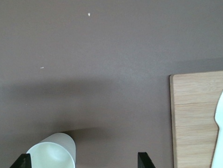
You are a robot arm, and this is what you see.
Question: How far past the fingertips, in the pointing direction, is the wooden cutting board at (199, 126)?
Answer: Approximately 14.2cm.

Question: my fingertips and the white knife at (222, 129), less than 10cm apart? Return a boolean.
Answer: False

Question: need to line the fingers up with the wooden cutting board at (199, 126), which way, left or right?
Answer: Right.

